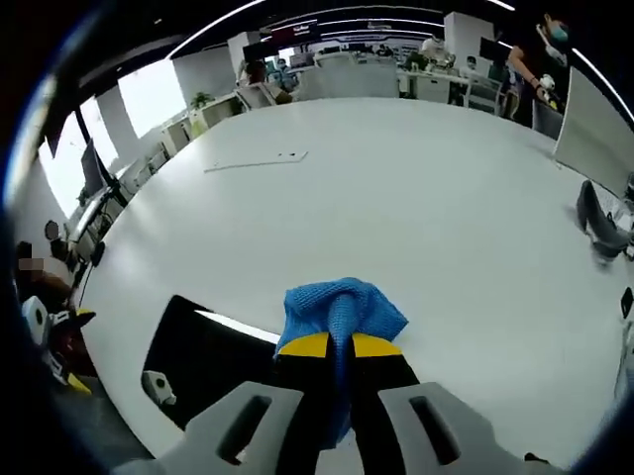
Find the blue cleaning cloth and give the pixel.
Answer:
[340, 309]

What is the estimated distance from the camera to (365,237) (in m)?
0.248

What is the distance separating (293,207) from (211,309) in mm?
185

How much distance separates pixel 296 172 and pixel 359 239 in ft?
0.661

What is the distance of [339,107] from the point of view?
660mm

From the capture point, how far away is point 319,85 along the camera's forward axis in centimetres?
81.2

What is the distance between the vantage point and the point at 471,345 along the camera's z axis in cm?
14.6

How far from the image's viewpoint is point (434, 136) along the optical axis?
420mm

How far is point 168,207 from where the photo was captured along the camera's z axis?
395 millimetres

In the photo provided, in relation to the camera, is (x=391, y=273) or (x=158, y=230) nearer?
(x=391, y=273)

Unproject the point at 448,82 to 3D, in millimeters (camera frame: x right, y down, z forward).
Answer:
(1403, -1850, 1586)

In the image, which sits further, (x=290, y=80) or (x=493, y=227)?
(x=290, y=80)

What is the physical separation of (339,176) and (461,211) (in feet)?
0.671

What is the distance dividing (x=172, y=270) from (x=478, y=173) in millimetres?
567

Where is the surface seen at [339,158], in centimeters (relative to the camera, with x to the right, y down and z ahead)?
(2.2, -15.9, 38.2)

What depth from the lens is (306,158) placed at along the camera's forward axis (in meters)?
0.403

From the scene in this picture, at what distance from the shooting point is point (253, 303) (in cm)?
21.2

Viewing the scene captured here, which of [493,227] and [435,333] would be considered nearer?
[435,333]
